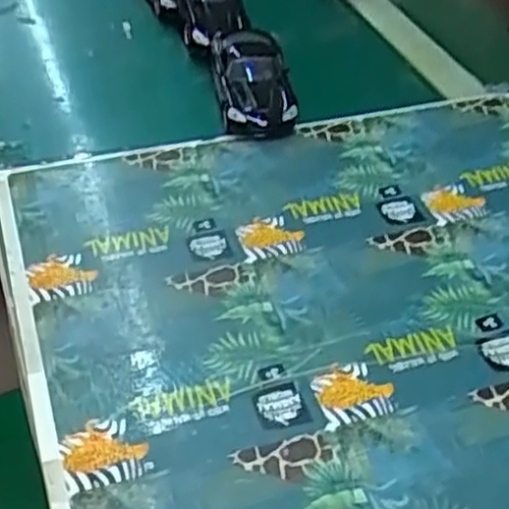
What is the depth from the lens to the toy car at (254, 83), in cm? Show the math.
Edge pixels: (254, 29), (254, 137)
True size parallel to the image plane ≈ 9.1 cm
Size in pixels = 137 - 29 = 108 px
Focal length ≈ 750 px
Depth = focal length * true size / size in pixels = 750 * 9.1 / 108 = 63.2 cm
